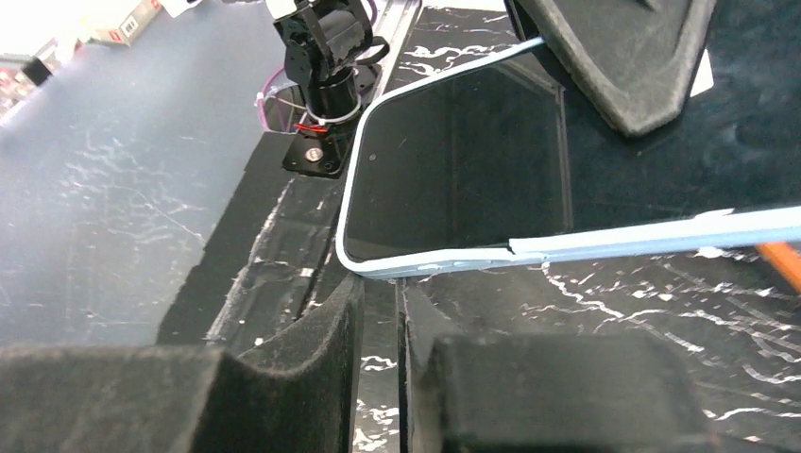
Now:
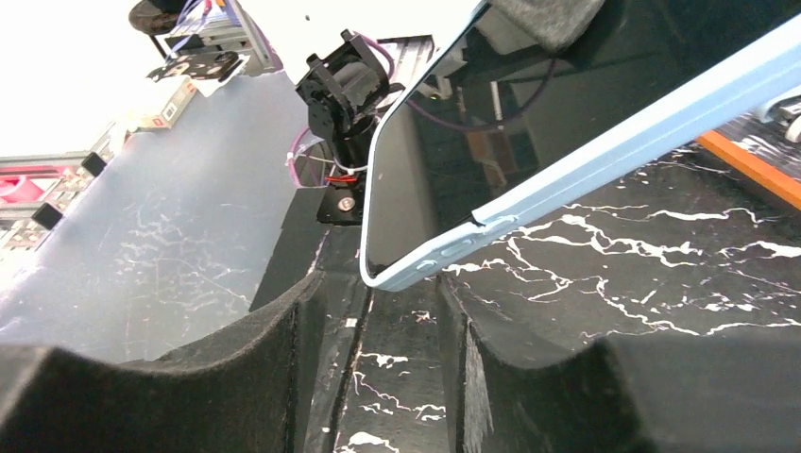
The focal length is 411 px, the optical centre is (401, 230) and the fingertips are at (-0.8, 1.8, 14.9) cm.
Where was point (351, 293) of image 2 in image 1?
[310, 244]
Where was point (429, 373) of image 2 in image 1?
[377, 327]
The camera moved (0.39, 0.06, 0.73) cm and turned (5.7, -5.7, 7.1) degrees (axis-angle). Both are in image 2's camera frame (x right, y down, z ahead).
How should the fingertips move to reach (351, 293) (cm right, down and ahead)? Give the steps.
Same point in image 1: (310, 244)
Lens distortion: small
Corrected for the turn = (310, 244) rotated by (-5.7, 5.7, -7.1) degrees = (356, 293)
Parallax in x = 356 − 351 = 5 px, too small to triangulate
Estimated depth ≈ 40.1 cm
Right of the camera = (x − centre x) × depth ÷ focal length = (351 − 401) × 40.1 ÷ 411 = -4.9 cm
Down from the camera = (y − centre y) × depth ÷ focal length = (293 − 230) × 40.1 ÷ 411 = 6.1 cm
Offset = (right, down, depth) − fingertips = (-4.9, 6.1, 40.1) − (-0.8, 1.8, 14.9) = (-4.1, 4.3, 25.2) cm
Between the fingers? no
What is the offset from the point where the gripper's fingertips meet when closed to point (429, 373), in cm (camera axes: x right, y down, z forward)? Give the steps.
Same point in image 1: (377, 327)
Lens distortion: small
Corrected for the turn = (377, 327) rotated by (-5.7, 5.7, -7.1) degrees = (433, 371)
Parallax in x = 433 − 429 = 4 px, too small to triangulate
Estimated depth ≈ 33.5 cm
Right of the camera = (x − centre x) × depth ÷ focal length = (429 − 401) × 33.5 ÷ 411 = 2.3 cm
Down from the camera = (y − centre y) × depth ÷ focal length = (373 − 230) × 33.5 ÷ 411 = 11.7 cm
Offset = (right, down, depth) − fingertips = (2.3, 11.7, 33.5) − (-0.8, 1.8, 14.9) = (3.1, 9.9, 18.6) cm
Between the fingers? no
